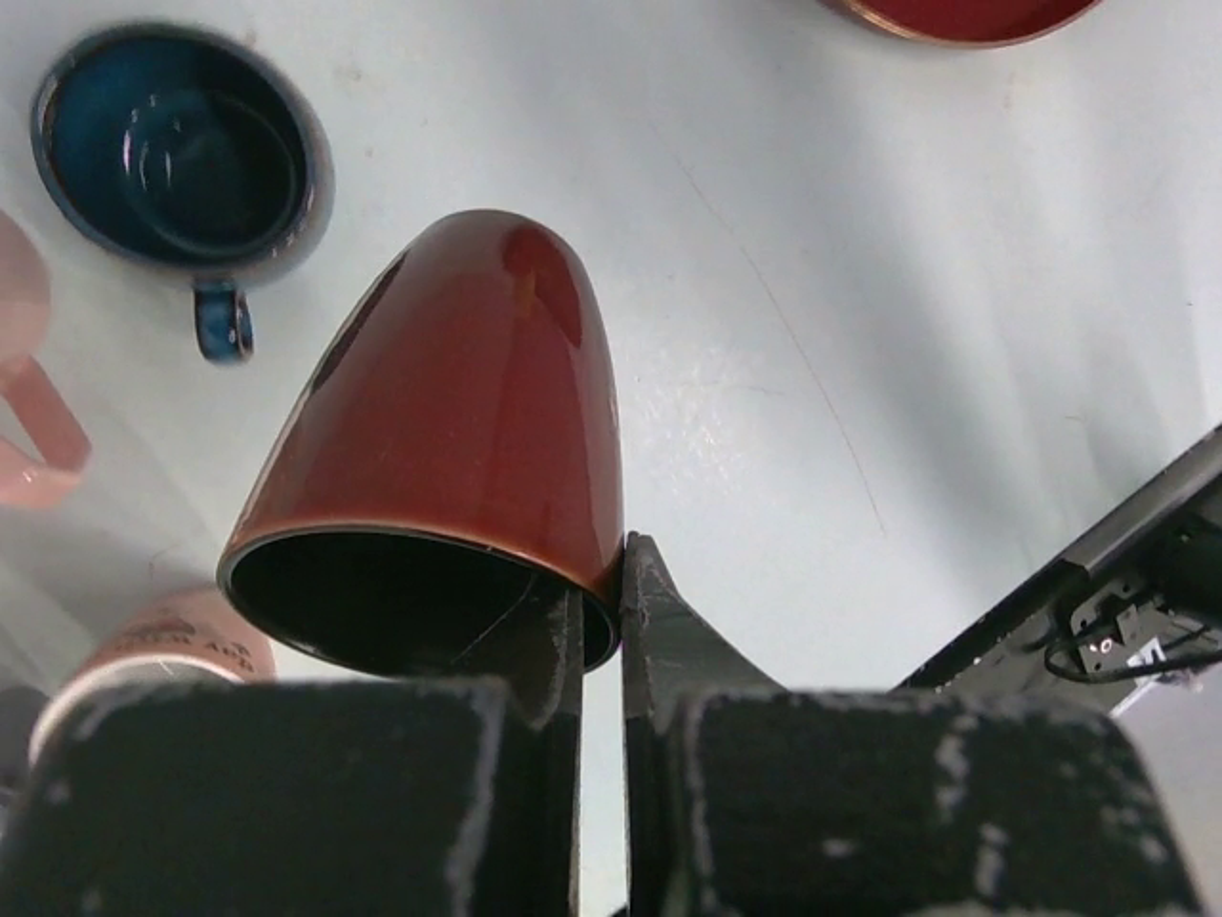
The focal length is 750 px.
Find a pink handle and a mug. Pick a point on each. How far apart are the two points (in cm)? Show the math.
Pink handle: pixel (31, 482), depth ~ 20.3 cm
Mug: pixel (180, 151), depth ~ 27.5 cm
Difference in the image plane ~ 12.1 cm
Depth difference = 27.5 - 20.3 = 7.2 cm
Distance = sqrt(difference in the image plane**2 + depth difference**2) = sqrt(12.1**2 + 7.2**2) = 14.1 cm
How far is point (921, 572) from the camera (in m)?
0.445
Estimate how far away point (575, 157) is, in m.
0.326
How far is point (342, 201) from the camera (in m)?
0.300
